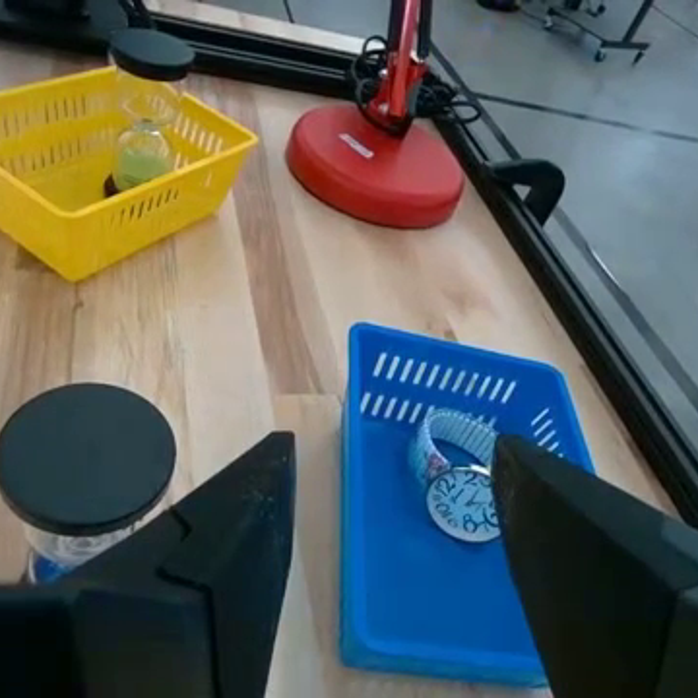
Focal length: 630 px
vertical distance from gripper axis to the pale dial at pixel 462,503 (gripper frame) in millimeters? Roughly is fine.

down by 110 millimeters

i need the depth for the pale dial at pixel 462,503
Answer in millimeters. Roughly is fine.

289 millimeters

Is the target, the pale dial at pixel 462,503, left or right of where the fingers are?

right

